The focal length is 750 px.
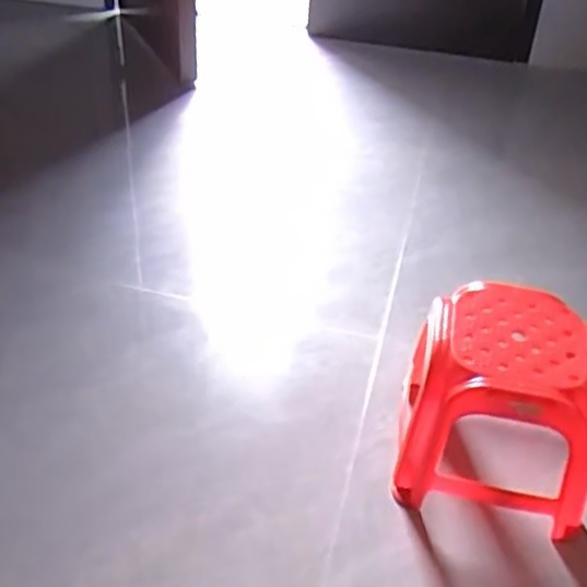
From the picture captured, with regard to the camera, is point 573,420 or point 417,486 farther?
point 417,486

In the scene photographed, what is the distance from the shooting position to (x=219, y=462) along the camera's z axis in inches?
50.35

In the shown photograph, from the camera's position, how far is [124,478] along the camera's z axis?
1.230 metres

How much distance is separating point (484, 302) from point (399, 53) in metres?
1.840

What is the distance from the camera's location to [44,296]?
1567mm

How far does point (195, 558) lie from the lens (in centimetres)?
114.5

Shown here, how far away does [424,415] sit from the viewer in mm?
1133

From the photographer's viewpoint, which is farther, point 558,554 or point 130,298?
point 130,298

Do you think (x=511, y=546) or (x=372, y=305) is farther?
(x=372, y=305)

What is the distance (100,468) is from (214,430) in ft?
0.679

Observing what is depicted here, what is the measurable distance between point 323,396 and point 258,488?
0.269 m

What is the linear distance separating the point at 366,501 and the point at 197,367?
1.383ft

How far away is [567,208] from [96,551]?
1.473m

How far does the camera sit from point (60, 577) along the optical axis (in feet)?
3.658

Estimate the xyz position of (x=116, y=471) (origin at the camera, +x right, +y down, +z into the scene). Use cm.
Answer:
(-28.6, 28.5, 123.9)

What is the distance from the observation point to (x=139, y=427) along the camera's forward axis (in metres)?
1.321

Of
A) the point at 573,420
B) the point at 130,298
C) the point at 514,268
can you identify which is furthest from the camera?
the point at 514,268

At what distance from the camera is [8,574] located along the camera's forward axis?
1120 mm

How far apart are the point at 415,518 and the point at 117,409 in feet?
1.759

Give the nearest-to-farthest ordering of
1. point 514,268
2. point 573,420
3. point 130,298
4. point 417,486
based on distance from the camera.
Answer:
point 573,420 → point 417,486 → point 130,298 → point 514,268

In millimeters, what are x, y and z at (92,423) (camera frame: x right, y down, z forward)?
(-345, 221, 1310)

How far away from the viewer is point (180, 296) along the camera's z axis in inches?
63.63

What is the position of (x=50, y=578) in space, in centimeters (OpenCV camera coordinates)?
(-34.8, 40.6, 111.3)
